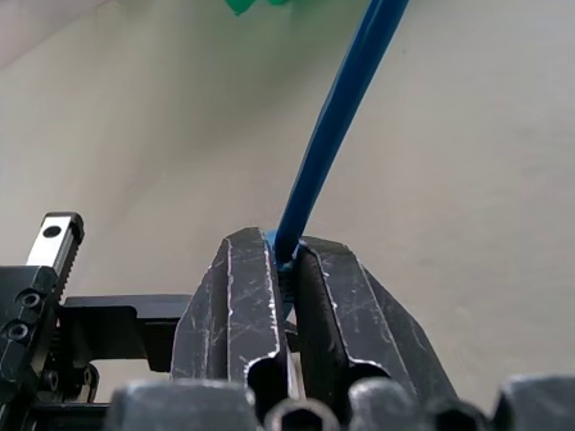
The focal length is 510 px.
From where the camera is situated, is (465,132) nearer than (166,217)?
Yes

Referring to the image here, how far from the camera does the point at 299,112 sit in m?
0.204

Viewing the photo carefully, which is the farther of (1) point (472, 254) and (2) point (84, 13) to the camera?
(2) point (84, 13)

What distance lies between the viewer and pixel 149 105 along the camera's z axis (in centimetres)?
27.5

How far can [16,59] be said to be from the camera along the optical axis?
47.5 cm

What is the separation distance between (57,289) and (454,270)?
0.365 feet

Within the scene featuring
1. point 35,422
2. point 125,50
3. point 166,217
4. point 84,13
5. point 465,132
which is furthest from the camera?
point 84,13

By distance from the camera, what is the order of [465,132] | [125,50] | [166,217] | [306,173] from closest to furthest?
[306,173] < [465,132] < [166,217] < [125,50]

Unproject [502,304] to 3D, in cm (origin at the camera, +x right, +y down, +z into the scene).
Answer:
(5.4, 2.3, 13.1)

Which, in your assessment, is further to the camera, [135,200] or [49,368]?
[135,200]

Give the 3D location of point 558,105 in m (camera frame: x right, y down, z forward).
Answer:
(0.073, -0.030, 0.145)

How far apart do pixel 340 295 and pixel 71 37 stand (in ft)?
1.313

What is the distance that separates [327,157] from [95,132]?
0.830 feet

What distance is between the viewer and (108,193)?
0.263 metres

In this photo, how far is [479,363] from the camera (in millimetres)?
128

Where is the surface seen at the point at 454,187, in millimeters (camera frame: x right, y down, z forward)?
(49, -8, 153)

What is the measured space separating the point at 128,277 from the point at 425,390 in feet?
0.598

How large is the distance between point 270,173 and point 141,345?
0.083 metres

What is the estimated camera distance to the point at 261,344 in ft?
0.214

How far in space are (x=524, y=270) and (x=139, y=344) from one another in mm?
111

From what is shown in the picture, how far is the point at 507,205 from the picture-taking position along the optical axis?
0.465 ft

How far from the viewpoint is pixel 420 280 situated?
14.7 centimetres

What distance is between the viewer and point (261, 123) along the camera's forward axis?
0.215m
